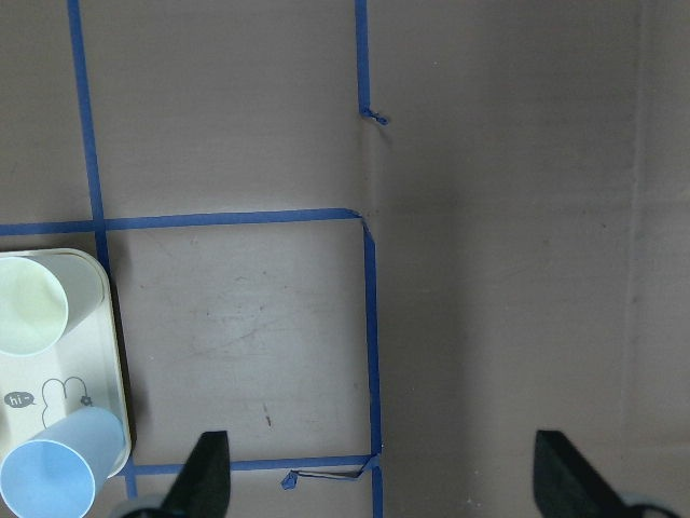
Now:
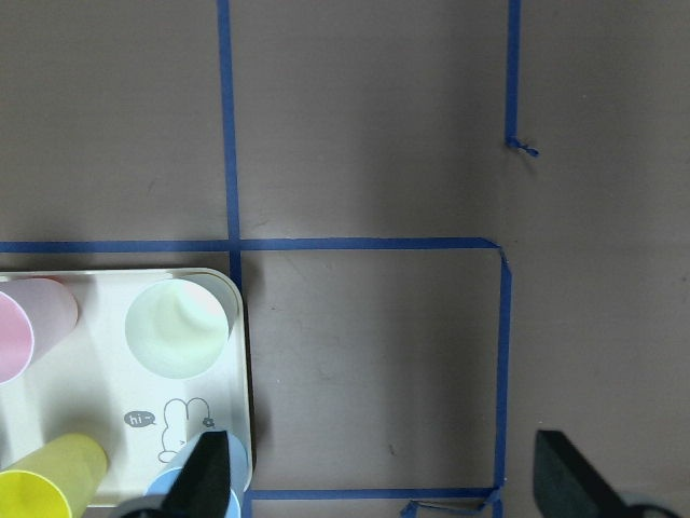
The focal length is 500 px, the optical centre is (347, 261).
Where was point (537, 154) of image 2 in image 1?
[390, 123]
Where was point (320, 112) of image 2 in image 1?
[174, 90]
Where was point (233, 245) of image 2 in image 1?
[98, 225]
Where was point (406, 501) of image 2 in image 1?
[286, 471]
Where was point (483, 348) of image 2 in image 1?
[352, 317]
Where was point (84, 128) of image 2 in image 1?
out of view
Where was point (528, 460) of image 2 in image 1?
[404, 426]
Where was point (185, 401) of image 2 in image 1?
[62, 381]
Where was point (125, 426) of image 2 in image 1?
[6, 407]
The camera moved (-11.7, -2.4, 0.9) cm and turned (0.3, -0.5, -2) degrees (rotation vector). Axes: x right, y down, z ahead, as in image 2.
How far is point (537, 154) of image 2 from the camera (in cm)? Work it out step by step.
Match in image 1: (390, 123)
Lens distortion: small
Corrected for the turn = (390, 123) rotated by (-0.3, 0.5, 2) degrees = (399, 127)
Parallax in x = 399 - 537 = -138 px
Pixels from centre = 399 - 347 = 52 px
Depth = (focal length * move right - pixels from centre * move ahead) / parallax = (500 * (-11.7) - 52 * 0.9) / (-138) = (-5850 - 46.8) / (-138) = -5896.8 / (-138) = 42.7 cm
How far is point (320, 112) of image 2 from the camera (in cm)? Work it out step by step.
Match in image 1: (174, 90)
Lens distortion: small
Corrected for the turn = (174, 90) rotated by (-0.3, 0.5, 2) degrees = (185, 88)
Parallax in x = 185 - 320 = -135 px
Pixels from centre = 185 - 347 = -162 px
Depth = (focal length * move right - pixels from centre * move ahead) / parallax = (500 * (-11.7) - (-162) * 0.9) / (-135) = (-5850 - (-145.8)) / (-135) = -5704.2 / (-135) = 42.3 cm
